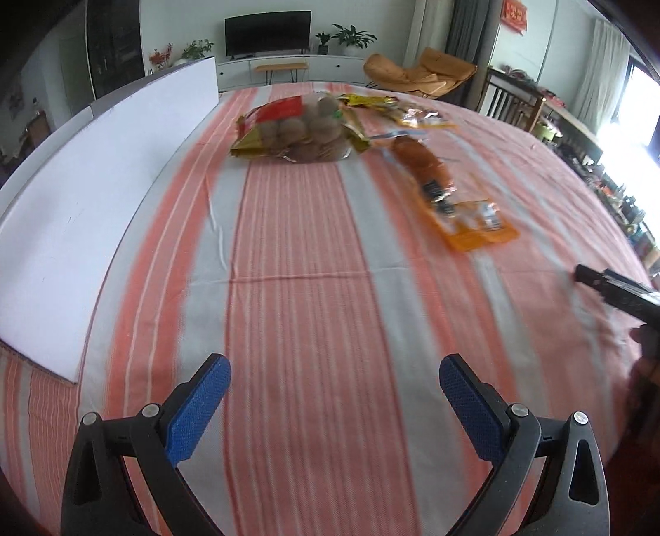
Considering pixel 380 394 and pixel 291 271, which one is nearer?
pixel 380 394

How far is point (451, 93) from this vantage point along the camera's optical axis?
174.9 centimetres

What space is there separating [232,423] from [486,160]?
0.409m

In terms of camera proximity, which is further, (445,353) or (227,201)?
(227,201)

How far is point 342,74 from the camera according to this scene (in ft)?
6.311

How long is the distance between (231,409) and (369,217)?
15.8 centimetres

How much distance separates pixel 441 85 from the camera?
1247 millimetres

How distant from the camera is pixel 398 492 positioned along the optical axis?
3.52 inches

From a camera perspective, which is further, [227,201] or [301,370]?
[227,201]

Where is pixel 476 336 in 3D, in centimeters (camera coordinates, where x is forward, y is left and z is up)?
(13.8, -8.8, -3.1)

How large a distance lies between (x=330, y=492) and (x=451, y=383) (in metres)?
0.075

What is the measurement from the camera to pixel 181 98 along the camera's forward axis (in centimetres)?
22.0

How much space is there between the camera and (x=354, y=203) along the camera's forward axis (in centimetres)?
19.5

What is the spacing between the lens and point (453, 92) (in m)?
1.735

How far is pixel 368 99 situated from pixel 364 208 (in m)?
0.303

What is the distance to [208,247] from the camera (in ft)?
0.528

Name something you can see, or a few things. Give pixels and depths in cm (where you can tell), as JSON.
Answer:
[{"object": "orange sausage packet", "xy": [446, 190], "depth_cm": 20.7}, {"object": "white board", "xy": [91, 206]}, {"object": "striped tablecloth", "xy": [305, 256], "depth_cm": 16.2}, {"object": "yellow packet", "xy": [408, 111], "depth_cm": 31.3}]

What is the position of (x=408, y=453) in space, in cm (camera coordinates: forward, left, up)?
(10.1, -3.7, -8.1)
